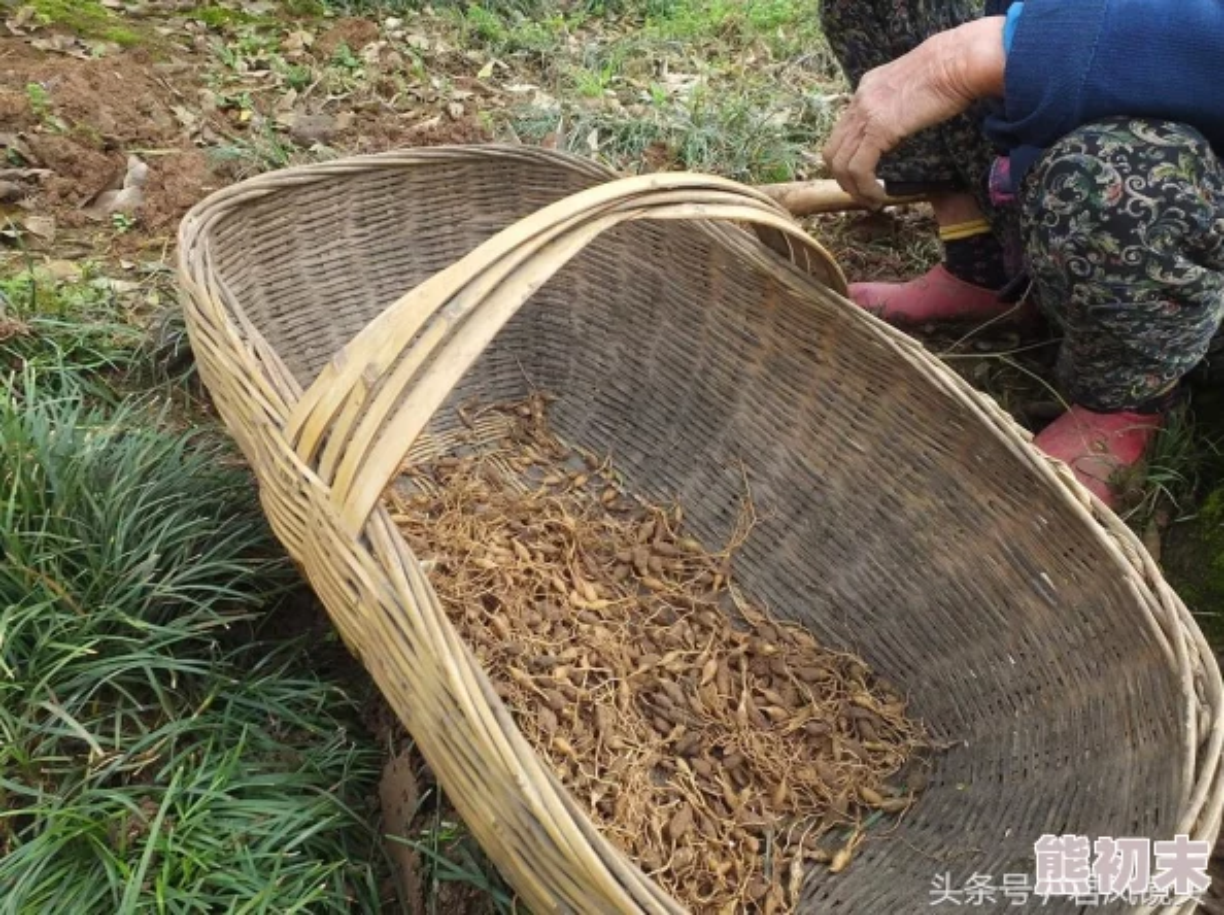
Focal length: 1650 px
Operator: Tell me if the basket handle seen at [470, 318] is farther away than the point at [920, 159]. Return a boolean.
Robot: False
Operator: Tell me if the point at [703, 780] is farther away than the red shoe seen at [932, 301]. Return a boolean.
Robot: False
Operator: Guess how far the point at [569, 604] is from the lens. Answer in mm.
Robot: It's 1345 mm away.
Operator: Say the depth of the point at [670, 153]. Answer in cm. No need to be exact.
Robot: It's about 197 cm away.
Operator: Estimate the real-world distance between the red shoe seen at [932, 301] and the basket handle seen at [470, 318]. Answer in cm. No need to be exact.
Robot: It comes to 73 cm.
